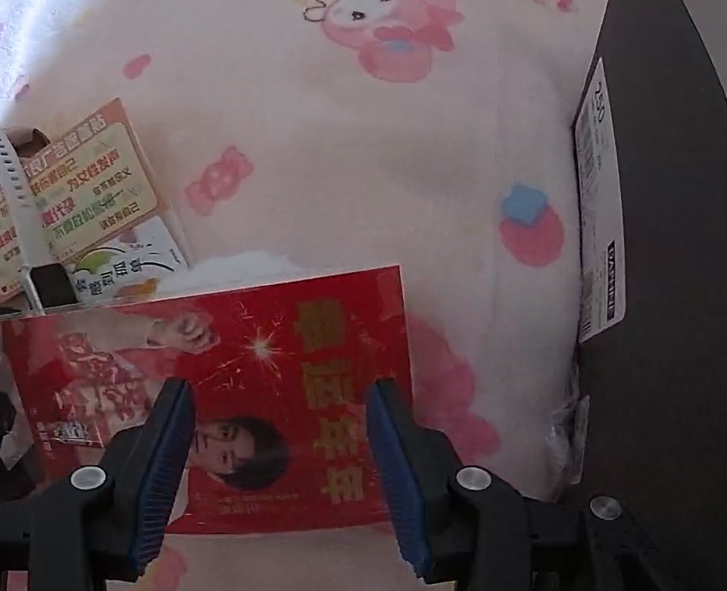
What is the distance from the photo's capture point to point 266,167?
0.179 meters

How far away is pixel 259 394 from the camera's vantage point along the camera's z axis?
0.131 metres

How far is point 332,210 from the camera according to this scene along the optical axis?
173 mm

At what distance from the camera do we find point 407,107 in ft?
0.595

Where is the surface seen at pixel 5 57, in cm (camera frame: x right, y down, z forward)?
(-24.4, -16.8, 22.5)

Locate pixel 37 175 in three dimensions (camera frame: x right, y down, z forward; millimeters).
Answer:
(-143, -53, 166)

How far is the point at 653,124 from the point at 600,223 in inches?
1.93

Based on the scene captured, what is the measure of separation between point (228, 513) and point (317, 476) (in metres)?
0.032

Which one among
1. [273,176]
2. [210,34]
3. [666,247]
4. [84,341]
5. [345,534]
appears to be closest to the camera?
[666,247]

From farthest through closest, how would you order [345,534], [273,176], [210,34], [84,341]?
[210,34] → [273,176] → [345,534] → [84,341]

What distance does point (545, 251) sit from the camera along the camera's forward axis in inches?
6.58

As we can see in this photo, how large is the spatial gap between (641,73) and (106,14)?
0.289 m

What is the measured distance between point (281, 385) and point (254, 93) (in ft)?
0.427

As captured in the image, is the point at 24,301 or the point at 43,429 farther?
the point at 24,301

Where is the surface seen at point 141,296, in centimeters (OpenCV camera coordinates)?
(-8.9, 0.1, 17.4)

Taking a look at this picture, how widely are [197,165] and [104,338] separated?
89 millimetres

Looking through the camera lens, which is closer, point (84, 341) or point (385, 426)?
point (385, 426)

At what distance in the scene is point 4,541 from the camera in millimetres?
55

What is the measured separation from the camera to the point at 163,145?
186 mm

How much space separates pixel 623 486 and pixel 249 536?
123 mm

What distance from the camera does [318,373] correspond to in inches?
5.19

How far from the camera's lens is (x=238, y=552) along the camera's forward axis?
146 mm

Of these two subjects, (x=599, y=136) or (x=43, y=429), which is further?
(x=599, y=136)
